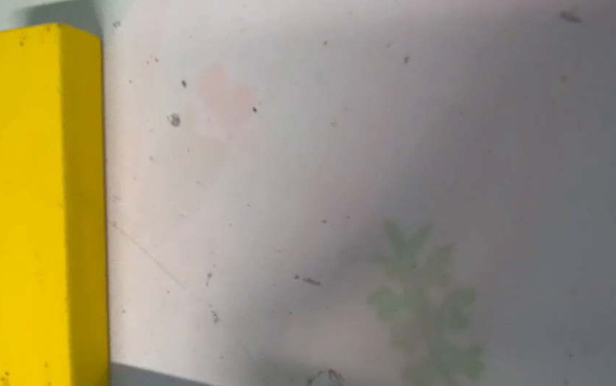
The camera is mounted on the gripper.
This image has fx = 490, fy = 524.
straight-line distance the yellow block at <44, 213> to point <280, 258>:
62 mm.
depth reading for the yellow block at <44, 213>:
123 mm.
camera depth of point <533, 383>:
99 mm.
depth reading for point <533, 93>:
101 mm.
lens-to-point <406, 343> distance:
107 mm.
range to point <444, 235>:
105 mm.
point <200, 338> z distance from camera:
124 mm.
